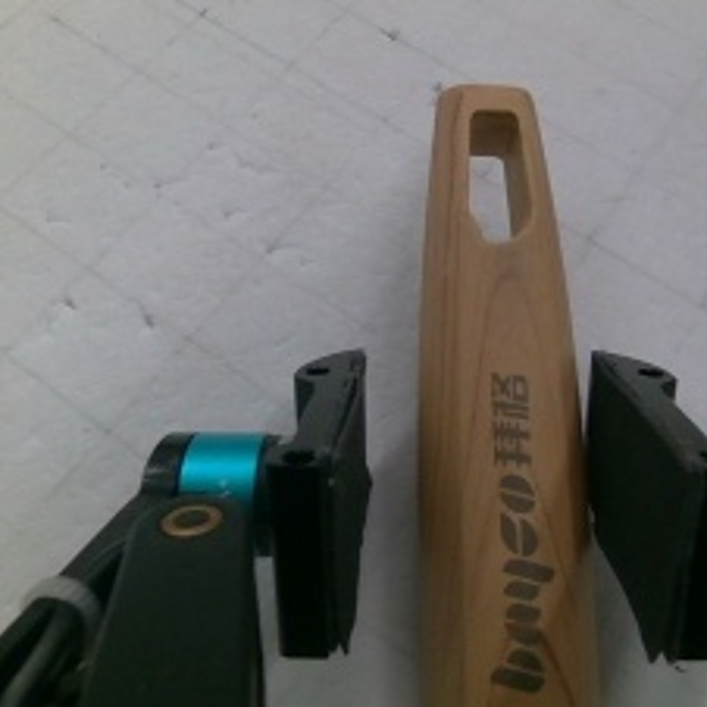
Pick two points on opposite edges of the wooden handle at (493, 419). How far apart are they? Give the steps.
Real span ≈ 2.1 cm
Edges: (420, 421), (576, 417)
Apparent span = √((576 - 420)² + (421 - 417)²) = 156 px
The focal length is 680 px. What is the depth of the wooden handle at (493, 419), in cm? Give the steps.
Depth = focal length · real span / apparent span = 680 · 2.1 / 156 = 9.2 cm
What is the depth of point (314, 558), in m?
0.070
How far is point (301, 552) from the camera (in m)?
0.070
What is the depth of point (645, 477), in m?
0.077
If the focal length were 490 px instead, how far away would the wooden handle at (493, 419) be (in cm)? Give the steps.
Depth = focal length · real span / apparent span = 490 · 2.1 / 156 = 6.6 cm
